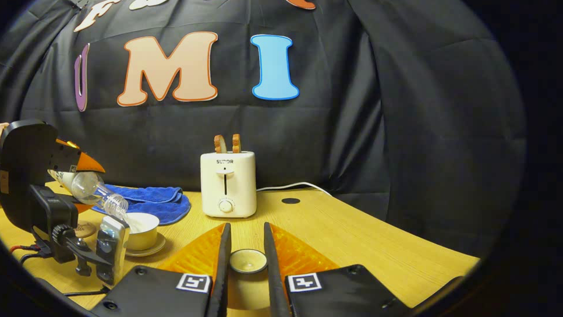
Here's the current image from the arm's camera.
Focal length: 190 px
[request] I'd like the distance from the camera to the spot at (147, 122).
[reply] 52.3 cm.
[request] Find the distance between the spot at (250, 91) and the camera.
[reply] 60.8 cm.
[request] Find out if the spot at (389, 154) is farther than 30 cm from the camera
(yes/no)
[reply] Yes.
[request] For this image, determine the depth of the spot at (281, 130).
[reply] 64.5 cm.
